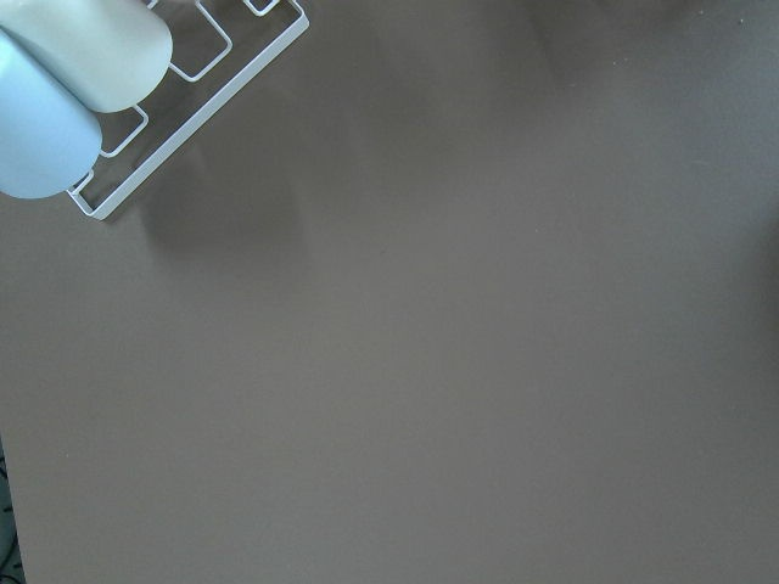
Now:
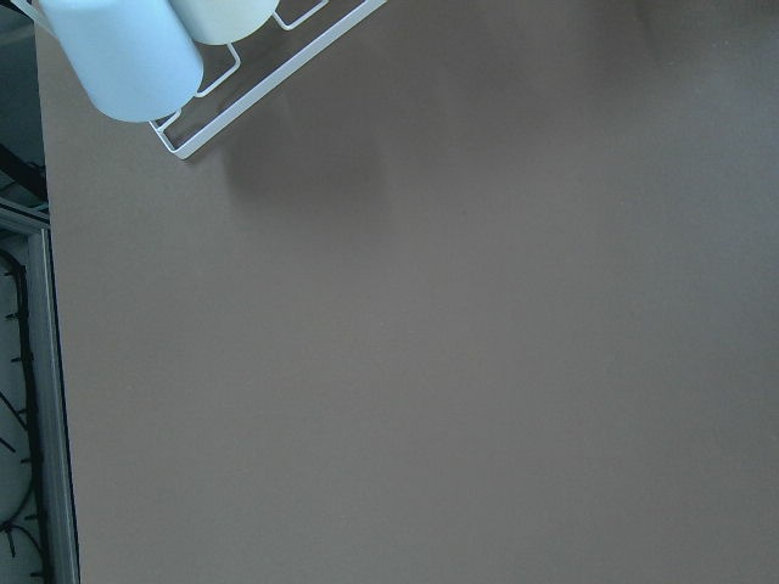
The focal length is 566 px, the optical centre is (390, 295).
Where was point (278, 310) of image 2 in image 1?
[209, 365]
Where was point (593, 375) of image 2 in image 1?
[522, 403]
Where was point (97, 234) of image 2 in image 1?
[23, 302]
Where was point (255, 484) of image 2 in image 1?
[201, 542]
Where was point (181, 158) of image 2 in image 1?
[100, 219]
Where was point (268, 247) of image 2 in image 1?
[194, 302]
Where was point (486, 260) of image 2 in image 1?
[409, 298]
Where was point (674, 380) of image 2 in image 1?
[601, 401]
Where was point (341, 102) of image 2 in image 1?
[254, 149]
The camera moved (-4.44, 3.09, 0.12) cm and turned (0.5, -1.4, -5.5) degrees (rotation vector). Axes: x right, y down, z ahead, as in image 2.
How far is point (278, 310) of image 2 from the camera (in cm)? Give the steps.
Match in image 1: (209, 365)
Lens distortion: small
With the camera's turn undone = (209, 365) rotated by (-0.5, 1.4, 5.5) degrees = (218, 353)
Shift in x = 218 - 278 = -60 px
Pixels from centre = 218 - 390 = -172 px
Depth = (focal length · move right - pixels from centre · move ahead) / shift = (566 · (-4.44) - (-172) · 0.12) / (-60) = (-2513.04 - (-20.64)) / (-60) = -2492.4 / (-60) = 41.5 cm
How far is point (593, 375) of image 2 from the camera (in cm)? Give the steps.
Match in image 1: (522, 403)
Lens distortion: small
With the camera's turn undone = (522, 403) rotated by (-0.5, 1.4, 5.5) degrees = (526, 422)
Shift in x = 526 - 593 = -67 px
Pixels from centre = 526 - 390 = 136 px
Depth = (focal length · move right - pixels from centre · move ahead) / shift = (566 · (-4.44) - 136 · 0.12) / (-67) = (-2513.04 - 16.32) / (-67) = -2529.36 / (-67) = 37.8 cm
